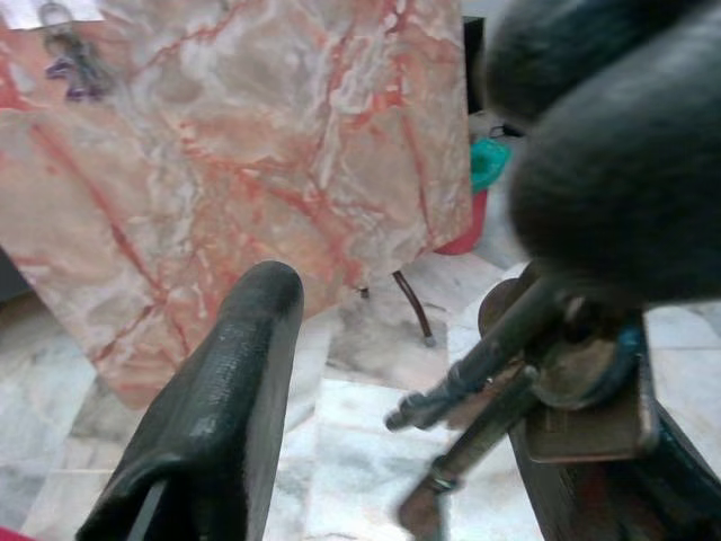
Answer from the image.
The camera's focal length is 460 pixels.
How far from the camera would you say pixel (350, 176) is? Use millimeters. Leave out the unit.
864
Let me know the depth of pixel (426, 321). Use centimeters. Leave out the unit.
111.1
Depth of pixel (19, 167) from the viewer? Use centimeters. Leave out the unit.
58.1
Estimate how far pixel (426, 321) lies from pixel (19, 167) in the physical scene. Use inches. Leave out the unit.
32.9
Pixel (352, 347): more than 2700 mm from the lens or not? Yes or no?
No.
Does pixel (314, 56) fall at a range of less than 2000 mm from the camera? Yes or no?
Yes.
